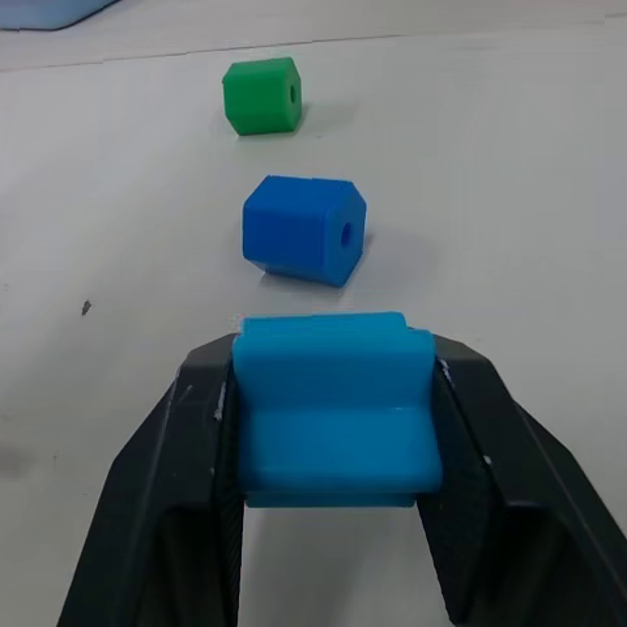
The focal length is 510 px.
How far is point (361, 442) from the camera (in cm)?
7.4
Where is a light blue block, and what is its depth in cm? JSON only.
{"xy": [336, 423], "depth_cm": 7.6}
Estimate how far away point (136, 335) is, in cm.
16.9
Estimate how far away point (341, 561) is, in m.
0.091
